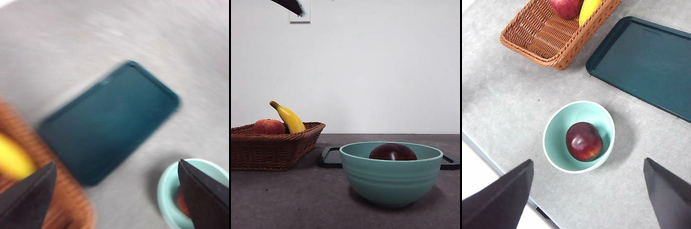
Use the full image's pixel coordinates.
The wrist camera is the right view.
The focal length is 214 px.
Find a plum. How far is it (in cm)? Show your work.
Position in the image: (583, 140)
Endpoints: (572, 125), (593, 159)
Size in pixels = sqrt((593 - 572)^2 + (159 - 125)^2) = 40 px
True size ≈ 6.4 cm
Distance = focal length * true size / size in pixels = 214 * 6.4 / 40 = 34.2 cm
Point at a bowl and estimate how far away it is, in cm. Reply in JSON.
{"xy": [557, 128], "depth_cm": 39.2}
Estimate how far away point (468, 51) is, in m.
0.611
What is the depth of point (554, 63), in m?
0.412
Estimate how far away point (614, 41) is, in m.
0.467
